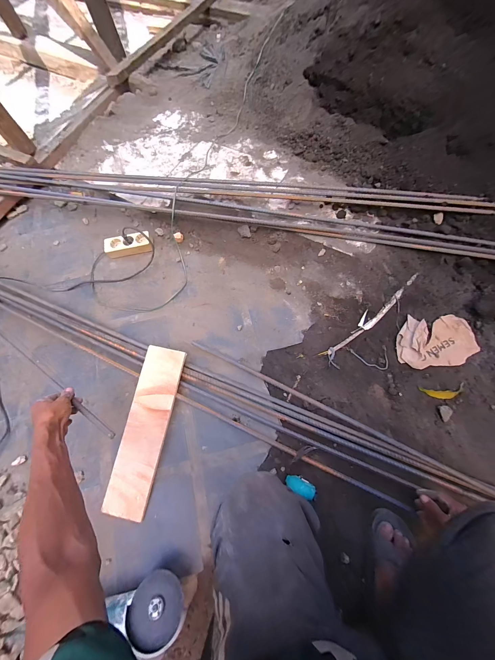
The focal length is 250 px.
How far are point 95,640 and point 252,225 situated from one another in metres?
0.873

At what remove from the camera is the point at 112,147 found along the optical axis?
3.268 feet

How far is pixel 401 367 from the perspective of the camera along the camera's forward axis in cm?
68.8

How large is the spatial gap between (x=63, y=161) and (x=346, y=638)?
1.533 meters

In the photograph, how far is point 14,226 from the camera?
0.939 metres

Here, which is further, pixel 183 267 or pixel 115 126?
pixel 115 126

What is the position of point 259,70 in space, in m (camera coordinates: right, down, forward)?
(0.049, -1.056, 1.012)

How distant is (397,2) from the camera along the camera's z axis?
26.23 inches

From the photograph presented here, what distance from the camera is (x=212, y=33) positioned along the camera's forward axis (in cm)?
122.3

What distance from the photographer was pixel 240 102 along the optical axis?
1.013 m

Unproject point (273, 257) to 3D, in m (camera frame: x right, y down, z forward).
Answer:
(0.083, -0.233, 0.801)

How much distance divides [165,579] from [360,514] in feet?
1.481

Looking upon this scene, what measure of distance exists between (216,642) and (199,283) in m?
0.745

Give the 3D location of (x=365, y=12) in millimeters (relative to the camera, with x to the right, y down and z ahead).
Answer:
(337, -908, 710)

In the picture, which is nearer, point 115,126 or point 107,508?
point 107,508

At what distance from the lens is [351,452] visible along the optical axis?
62.6 cm

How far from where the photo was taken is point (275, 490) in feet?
1.070

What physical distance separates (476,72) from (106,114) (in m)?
1.262

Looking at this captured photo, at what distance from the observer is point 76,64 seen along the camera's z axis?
113.9 cm

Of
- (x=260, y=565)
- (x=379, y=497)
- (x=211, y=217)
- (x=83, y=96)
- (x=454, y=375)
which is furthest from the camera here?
(x=83, y=96)

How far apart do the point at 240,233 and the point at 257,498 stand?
2.429 feet

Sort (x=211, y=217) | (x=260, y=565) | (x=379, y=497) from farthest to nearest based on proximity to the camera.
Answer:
1. (x=211, y=217)
2. (x=379, y=497)
3. (x=260, y=565)

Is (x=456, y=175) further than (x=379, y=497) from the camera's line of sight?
Yes
